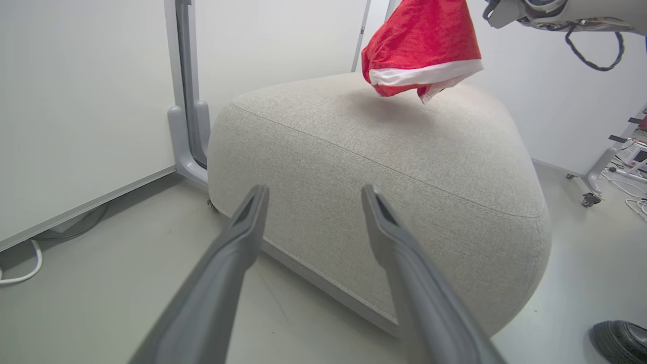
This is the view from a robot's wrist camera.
So how far is pixel (471,228) from the grey seat at (404,151)?
Options: 12.1 centimeters | 118.0 centimeters | 25.8 centimeters | 55.2 centimeters
Answer: 12.1 centimeters
Pixel (273,150) — depth?
Options: 37.8 centimeters | 72.3 centimeters | 138.5 centimeters
Answer: 37.8 centimeters
Is the grey seat at (404,151) less than 50 centimeters from the camera?
Options: Yes | No
Answer: Yes
Compared to pixel (466,65), how much farther from the lens is pixel (143,329)?
Options: 5.7 centimeters | 9.4 centimeters
Answer: 9.4 centimeters
Pixel (143,329) is how far from pixel (466,65)?
Options: 21.3 centimeters | 36.9 centimeters | 12.3 centimeters | 64.1 centimeters
Answer: 64.1 centimeters
What's the distance from my viewpoint to pixel (217,125)?
Options: 44.8 centimeters | 28.2 centimeters
Answer: 44.8 centimeters
Which is the more faraway one, pixel (514,161) or pixel (471,228)?
Options: pixel (471,228) | pixel (514,161)
Answer: pixel (514,161)
